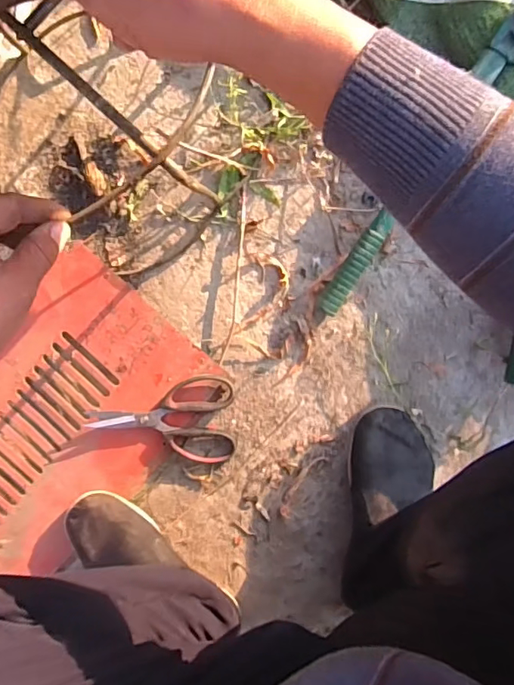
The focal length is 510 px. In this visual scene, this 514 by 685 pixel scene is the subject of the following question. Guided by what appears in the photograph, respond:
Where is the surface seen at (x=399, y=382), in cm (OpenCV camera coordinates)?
(18.2, 5.1, 65.5)

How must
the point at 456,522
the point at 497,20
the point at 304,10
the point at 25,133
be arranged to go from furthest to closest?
1. the point at 25,133
2. the point at 497,20
3. the point at 456,522
4. the point at 304,10

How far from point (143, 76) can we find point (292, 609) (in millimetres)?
717

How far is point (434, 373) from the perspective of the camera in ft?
2.13

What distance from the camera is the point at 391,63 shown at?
0.727 ft

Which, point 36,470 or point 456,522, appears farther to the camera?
point 36,470

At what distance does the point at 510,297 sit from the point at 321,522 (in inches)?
19.59

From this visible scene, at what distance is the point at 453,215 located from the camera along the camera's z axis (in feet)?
0.79

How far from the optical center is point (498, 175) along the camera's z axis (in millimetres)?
222

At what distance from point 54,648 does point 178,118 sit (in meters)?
0.57

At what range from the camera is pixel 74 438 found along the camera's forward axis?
67.3 cm

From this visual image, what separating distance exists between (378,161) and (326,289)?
15.26 inches

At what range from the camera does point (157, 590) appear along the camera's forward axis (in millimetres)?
537

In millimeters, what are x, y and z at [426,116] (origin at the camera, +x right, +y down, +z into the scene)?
(74, -98, 223)

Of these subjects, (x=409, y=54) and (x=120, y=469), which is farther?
(x=120, y=469)

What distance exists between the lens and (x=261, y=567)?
0.69 metres

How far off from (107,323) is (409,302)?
1.262ft

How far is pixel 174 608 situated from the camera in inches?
21.86

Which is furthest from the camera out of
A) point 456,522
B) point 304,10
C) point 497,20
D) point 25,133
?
point 25,133

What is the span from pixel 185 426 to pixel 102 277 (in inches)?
8.57

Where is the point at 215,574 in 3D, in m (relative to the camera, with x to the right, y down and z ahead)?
(-0.055, 0.312, 0.690)

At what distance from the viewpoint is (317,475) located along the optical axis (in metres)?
0.67

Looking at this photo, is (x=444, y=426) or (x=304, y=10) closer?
(x=304, y=10)
